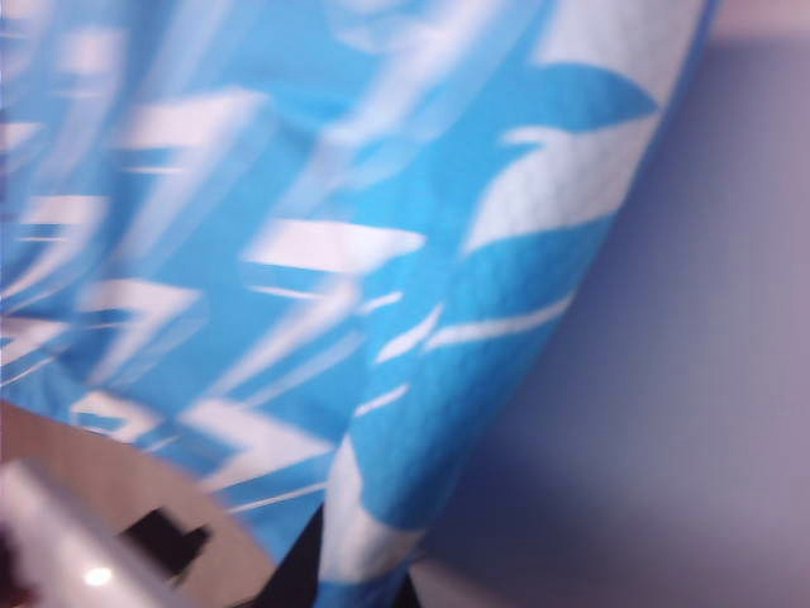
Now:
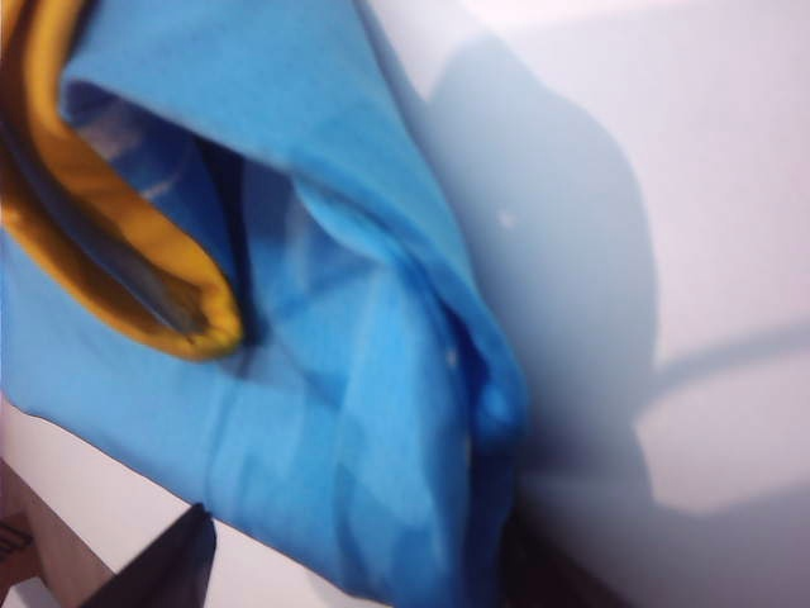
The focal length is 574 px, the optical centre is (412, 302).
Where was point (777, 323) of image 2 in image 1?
out of view
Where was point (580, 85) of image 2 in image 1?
out of view
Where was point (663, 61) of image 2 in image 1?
out of view
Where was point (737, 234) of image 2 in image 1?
out of view
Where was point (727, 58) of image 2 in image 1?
out of view
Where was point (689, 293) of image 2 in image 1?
out of view
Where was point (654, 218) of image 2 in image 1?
out of view
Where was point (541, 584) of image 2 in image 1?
on the gripper
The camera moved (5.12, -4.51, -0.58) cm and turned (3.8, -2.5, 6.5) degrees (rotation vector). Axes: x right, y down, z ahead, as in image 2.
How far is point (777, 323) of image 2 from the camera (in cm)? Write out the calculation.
In image 1: out of view, so can't triangulate
Depth ≈ 7.6 cm
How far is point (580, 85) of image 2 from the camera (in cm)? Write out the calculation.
In image 1: out of view, so can't triangulate
Depth ≈ 8.8 cm
